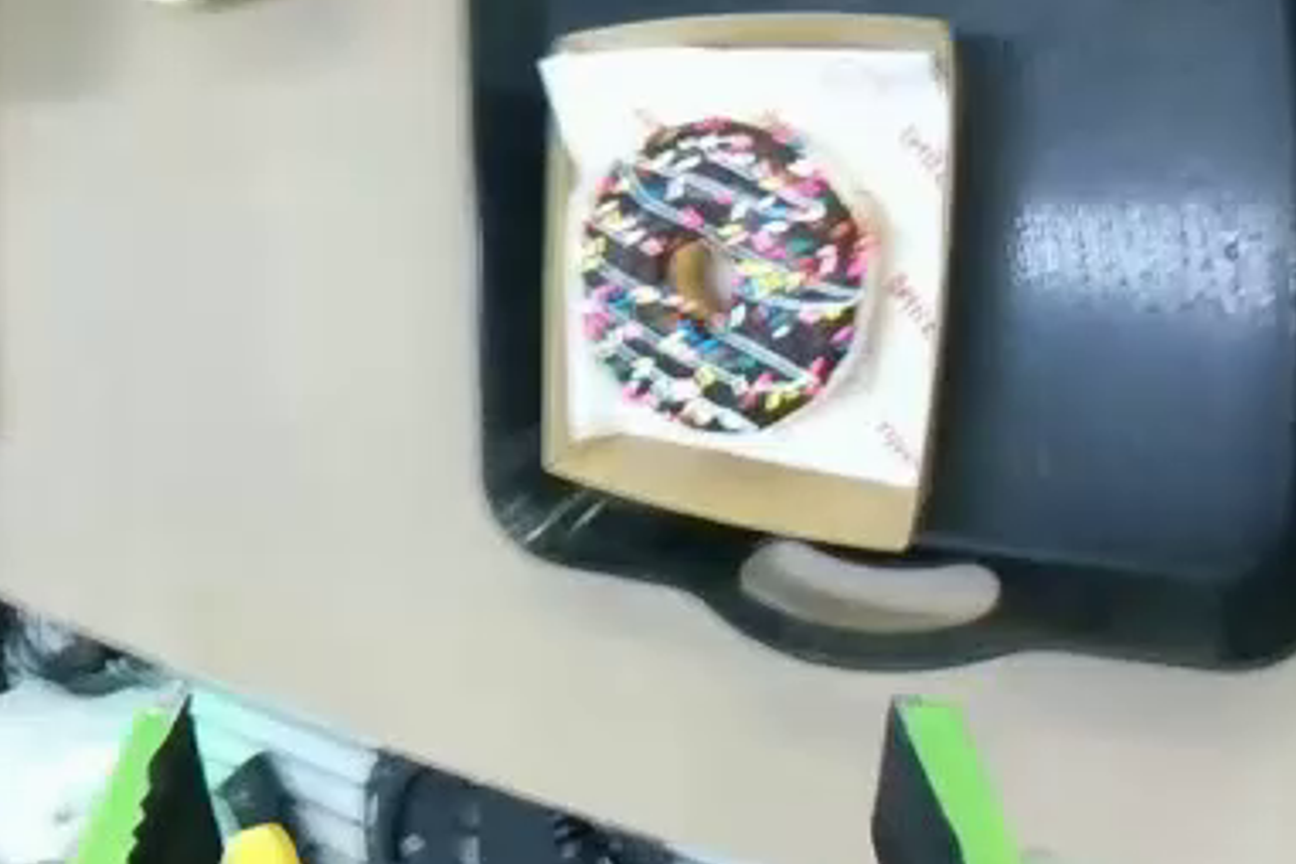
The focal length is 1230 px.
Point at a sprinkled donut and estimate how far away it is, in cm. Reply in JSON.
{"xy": [722, 246], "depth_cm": 34.9}
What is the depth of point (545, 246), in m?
0.436
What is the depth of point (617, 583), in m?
0.444
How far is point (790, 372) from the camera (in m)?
0.344
